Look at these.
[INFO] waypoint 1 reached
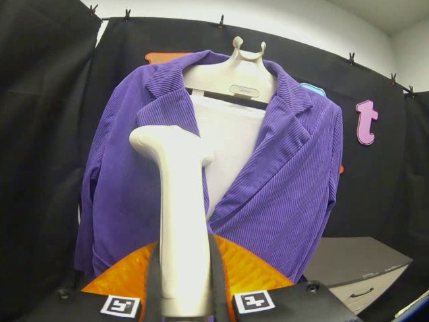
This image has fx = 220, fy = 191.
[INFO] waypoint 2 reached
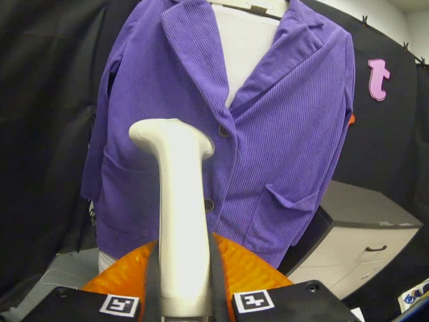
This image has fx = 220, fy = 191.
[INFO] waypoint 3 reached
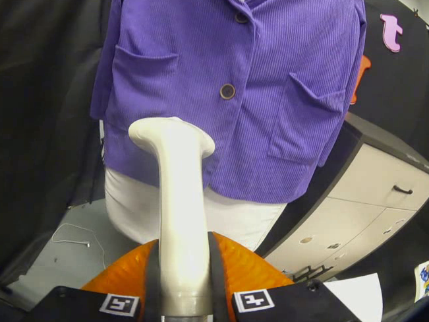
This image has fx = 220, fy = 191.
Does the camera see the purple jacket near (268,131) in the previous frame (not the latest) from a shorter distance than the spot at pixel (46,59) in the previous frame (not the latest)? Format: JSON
{"answer": true}
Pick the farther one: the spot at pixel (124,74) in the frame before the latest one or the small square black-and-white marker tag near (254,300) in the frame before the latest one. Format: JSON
{"answer": "spot at pixel (124,74) in the frame before the latest one"}
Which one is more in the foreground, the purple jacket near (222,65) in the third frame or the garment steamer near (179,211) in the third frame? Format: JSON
{"answer": "garment steamer"}
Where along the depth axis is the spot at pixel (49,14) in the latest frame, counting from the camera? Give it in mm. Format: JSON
{"answer_mm": 478}
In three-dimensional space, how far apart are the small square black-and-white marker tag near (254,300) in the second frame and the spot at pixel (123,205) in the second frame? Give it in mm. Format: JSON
{"answer_mm": 329}
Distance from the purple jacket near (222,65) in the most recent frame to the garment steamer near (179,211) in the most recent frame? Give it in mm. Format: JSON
{"answer_mm": 253}
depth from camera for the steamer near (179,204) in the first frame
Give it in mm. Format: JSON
{"answer_mm": 128}
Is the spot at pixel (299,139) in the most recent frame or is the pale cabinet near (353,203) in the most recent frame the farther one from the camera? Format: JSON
{"answer": "pale cabinet near (353,203) in the most recent frame"}
